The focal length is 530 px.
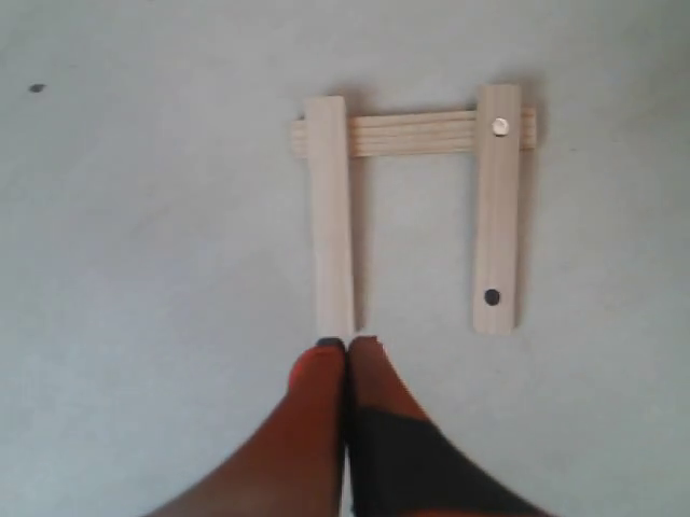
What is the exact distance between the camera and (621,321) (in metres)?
0.240

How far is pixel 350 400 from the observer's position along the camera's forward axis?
3.87 inches

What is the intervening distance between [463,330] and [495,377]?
2.6 cm

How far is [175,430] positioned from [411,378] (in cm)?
11.5

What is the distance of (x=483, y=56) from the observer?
239 mm

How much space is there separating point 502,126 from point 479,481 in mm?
188

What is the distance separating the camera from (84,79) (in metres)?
0.252

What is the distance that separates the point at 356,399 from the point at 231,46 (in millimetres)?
200

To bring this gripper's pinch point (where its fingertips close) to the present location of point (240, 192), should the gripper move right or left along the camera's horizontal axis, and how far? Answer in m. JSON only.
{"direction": "left", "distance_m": 0.050}

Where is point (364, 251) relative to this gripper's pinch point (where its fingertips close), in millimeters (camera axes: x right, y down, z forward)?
(8, -24, 123)

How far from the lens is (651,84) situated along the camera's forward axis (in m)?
0.236

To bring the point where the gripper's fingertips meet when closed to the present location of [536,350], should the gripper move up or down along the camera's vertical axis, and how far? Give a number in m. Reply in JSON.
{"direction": "down", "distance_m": 0.021}

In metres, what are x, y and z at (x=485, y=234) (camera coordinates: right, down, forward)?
(0.064, 0.000, 0.238)

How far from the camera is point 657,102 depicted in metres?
0.236

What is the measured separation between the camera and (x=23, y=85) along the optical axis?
255 millimetres

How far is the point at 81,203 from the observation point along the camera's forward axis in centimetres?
25.4

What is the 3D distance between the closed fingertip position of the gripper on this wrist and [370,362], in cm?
2.0

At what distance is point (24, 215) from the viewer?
0.841ft

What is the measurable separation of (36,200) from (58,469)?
0.426ft

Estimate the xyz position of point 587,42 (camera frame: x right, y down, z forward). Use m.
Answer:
(0.108, -0.085, 0.237)

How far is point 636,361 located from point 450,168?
12.0cm

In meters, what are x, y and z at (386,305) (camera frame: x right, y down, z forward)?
(0.020, 0.033, 0.245)
